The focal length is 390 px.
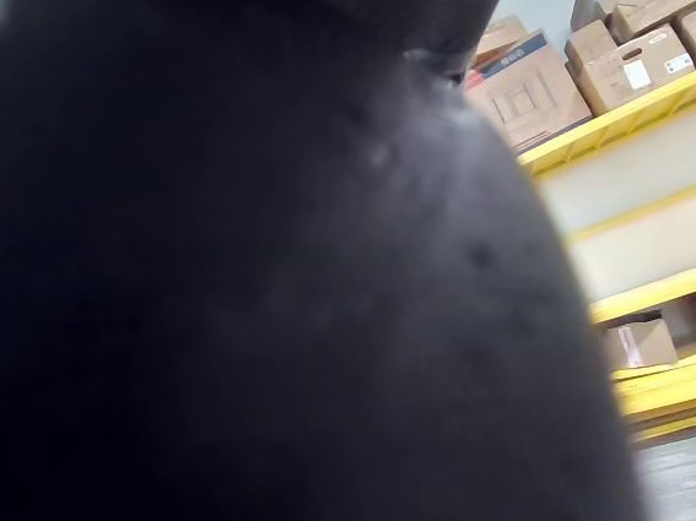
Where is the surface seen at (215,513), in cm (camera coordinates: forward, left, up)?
(3.9, 1.4, -2.6)

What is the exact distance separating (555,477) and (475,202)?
5.5 cm

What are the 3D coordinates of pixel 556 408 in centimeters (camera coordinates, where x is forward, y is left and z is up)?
(7.5, -3.9, -2.8)

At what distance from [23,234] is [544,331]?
88 mm

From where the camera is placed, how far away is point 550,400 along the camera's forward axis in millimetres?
75

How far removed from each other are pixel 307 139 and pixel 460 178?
0.040m

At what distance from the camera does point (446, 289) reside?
0.264ft

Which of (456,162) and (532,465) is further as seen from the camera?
(456,162)

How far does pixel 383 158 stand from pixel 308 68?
0.079 feet

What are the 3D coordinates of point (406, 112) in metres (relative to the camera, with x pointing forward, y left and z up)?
(0.087, -0.013, 0.032)

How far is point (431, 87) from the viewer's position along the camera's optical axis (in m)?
0.091

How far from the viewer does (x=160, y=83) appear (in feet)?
0.162

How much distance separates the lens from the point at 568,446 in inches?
2.84

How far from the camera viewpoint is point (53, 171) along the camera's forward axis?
0.045 m

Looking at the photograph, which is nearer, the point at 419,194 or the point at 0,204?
the point at 0,204

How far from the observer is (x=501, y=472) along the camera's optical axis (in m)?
0.064

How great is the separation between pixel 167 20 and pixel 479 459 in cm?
7.7

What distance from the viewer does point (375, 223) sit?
76 mm

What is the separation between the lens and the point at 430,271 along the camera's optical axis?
8.0 centimetres

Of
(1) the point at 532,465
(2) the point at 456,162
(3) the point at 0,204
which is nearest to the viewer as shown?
(3) the point at 0,204

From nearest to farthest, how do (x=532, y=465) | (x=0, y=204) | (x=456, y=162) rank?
(x=0, y=204), (x=532, y=465), (x=456, y=162)

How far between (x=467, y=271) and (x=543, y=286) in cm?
1.8

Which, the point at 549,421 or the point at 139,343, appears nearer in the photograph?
the point at 139,343
